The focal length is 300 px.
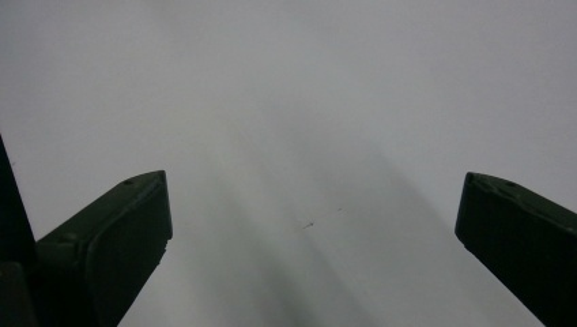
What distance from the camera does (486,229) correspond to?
3.19 inches

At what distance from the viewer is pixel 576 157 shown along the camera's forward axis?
18.2 cm

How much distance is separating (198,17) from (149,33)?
38mm

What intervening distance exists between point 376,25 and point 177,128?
165 mm

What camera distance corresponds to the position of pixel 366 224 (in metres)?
0.16

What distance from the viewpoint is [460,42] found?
221 millimetres

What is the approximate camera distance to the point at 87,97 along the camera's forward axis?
0.19 metres

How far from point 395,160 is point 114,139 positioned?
0.547 feet

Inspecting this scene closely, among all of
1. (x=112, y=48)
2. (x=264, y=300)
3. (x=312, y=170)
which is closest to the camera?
(x=264, y=300)

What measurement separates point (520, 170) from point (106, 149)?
0.25 metres

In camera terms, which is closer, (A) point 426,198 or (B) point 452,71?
(A) point 426,198

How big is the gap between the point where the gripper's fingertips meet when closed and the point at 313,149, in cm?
6.6

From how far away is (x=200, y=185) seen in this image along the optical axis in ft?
0.54

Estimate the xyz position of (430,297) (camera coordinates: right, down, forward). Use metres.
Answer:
(0.070, 0.066, 0.144)

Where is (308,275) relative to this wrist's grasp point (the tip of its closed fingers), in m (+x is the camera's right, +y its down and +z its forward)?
(0.001, 0.049, 0.033)

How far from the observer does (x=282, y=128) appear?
0.18 m

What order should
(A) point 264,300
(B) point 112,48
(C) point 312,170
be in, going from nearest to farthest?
(A) point 264,300
(C) point 312,170
(B) point 112,48

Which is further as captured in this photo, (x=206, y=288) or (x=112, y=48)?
(x=112, y=48)

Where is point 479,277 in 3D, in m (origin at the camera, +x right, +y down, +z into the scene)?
(0.097, 0.058, 0.149)

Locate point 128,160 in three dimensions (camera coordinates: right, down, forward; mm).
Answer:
(-91, -2, 169)

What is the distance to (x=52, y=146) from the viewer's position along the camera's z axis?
17.1 centimetres

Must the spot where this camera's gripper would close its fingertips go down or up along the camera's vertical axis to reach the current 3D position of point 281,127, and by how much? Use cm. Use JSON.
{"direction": "up", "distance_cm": 2.8}

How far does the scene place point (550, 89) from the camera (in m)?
0.20

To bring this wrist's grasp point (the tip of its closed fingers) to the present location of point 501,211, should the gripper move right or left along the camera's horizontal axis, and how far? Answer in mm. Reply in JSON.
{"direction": "right", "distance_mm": 47}

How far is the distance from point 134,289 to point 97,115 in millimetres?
150

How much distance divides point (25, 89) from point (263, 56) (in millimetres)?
154

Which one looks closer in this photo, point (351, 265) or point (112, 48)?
point (351, 265)
